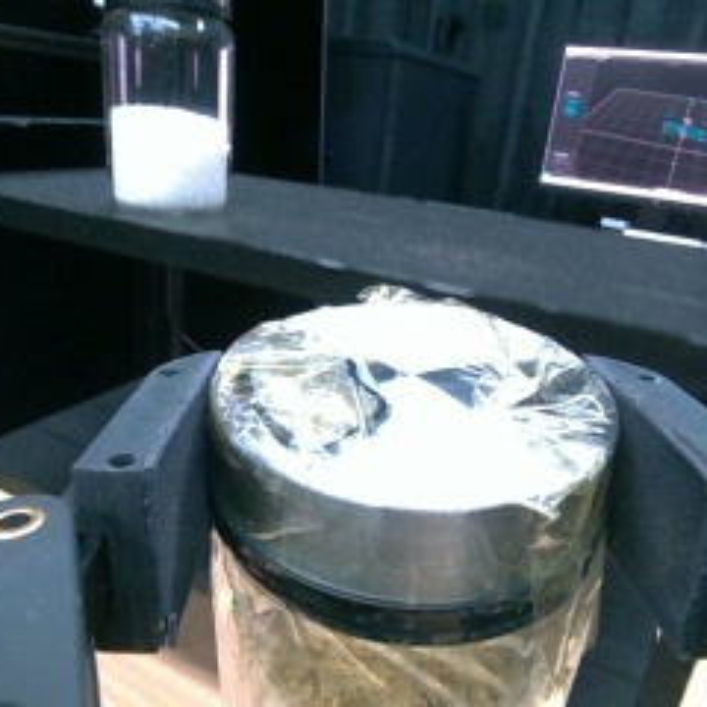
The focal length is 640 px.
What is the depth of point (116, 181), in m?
0.307
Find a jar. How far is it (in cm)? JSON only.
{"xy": [169, 51], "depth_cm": 27.9}
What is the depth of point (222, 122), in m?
0.308
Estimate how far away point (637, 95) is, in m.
1.848
